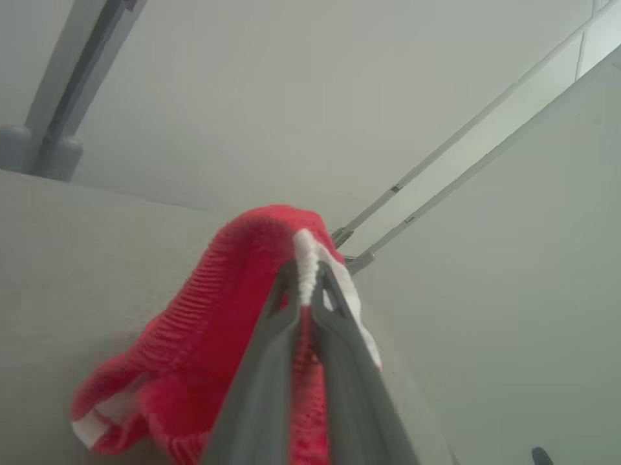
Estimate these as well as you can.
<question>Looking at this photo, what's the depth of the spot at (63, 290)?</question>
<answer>Somewhere near 209 millimetres.</answer>
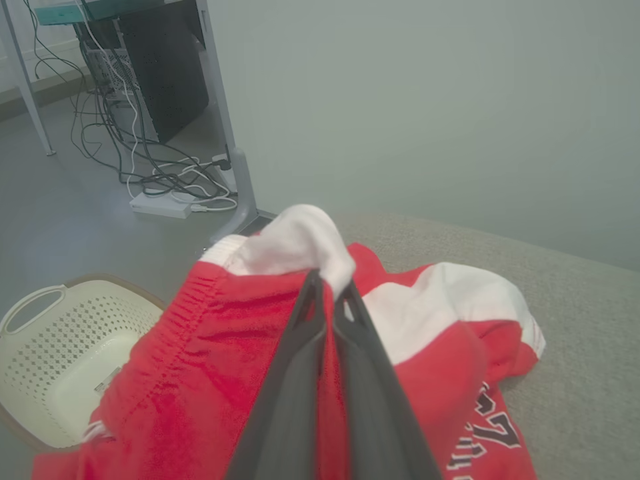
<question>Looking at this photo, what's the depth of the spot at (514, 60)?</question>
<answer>Somewhere near 426 millimetres.</answer>
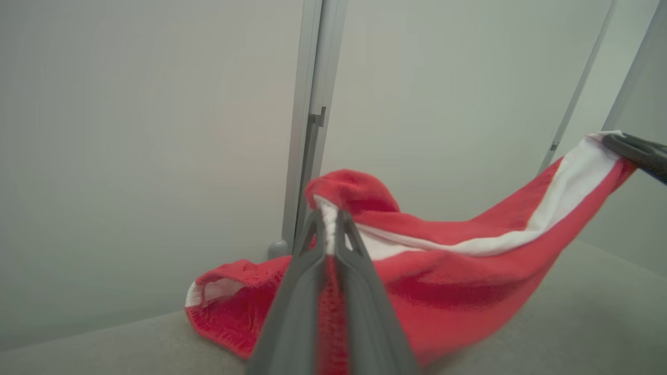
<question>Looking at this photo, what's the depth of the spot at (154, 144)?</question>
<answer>Somewhere near 326 millimetres.</answer>
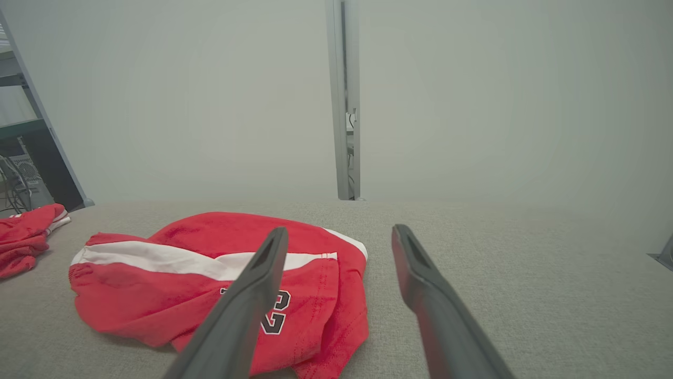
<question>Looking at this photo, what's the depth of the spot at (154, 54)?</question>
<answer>Somewhere near 683 millimetres.</answer>
